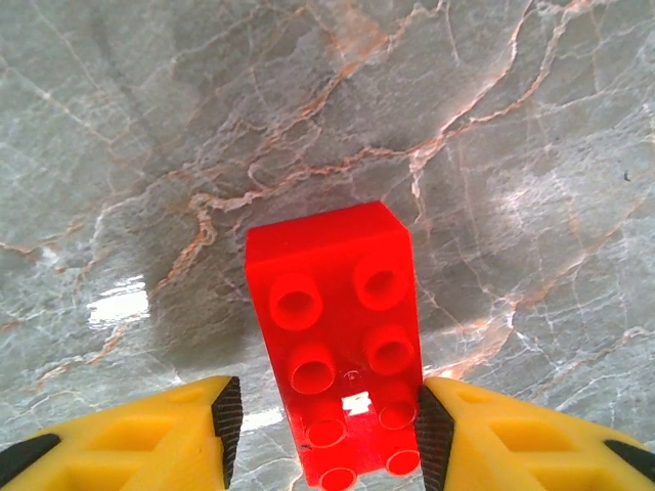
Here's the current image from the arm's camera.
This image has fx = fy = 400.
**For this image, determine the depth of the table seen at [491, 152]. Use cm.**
9.1

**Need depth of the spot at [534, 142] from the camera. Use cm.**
9.1

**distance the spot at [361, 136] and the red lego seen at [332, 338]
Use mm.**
42

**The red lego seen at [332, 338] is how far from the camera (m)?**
0.079

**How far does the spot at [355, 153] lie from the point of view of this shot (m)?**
0.086

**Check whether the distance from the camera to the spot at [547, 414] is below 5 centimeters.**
No.

